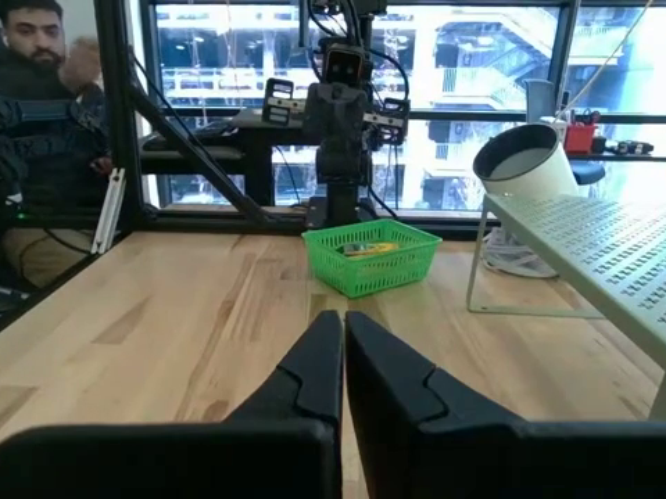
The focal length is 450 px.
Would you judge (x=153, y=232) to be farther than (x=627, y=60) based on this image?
No

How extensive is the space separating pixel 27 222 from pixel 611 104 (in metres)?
3.931

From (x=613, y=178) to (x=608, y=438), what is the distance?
3584 mm

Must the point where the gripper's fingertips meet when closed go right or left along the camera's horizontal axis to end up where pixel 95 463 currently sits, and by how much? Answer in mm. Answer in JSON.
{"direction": "left", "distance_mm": 23}

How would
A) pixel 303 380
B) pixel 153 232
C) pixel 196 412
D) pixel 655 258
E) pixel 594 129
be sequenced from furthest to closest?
pixel 594 129 → pixel 153 232 → pixel 196 412 → pixel 655 258 → pixel 303 380

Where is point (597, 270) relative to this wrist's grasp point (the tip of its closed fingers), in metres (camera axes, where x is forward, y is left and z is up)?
(0.184, -0.163, 0.005)

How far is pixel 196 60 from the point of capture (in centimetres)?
333.4

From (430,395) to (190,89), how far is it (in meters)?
3.709

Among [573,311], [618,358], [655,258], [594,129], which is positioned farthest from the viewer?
[594,129]

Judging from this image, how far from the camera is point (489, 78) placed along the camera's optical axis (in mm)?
3507

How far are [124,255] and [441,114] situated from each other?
320.2 cm

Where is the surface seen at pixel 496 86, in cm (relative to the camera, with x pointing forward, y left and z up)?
(351.4, -124.4, 125.1)

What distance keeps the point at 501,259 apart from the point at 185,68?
10.906ft

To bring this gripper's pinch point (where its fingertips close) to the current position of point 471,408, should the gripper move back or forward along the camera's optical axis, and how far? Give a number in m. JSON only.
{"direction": "back", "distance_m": 0.048}

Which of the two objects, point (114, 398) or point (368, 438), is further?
point (114, 398)

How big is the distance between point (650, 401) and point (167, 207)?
753 millimetres

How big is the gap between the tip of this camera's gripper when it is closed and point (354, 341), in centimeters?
2.3

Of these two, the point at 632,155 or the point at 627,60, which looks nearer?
the point at 632,155

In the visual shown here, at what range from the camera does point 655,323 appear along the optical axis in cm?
22.9

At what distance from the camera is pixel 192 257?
0.662 m

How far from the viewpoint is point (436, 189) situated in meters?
3.553

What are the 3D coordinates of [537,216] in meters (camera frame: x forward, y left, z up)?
(0.409, -0.181, 0.029)

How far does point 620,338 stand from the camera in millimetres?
486

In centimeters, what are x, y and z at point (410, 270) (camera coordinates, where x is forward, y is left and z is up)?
(58.5, -9.8, -2.8)

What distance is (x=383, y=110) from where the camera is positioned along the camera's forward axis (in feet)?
1.894

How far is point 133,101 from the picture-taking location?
698 millimetres

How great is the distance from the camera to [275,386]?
0.067 metres
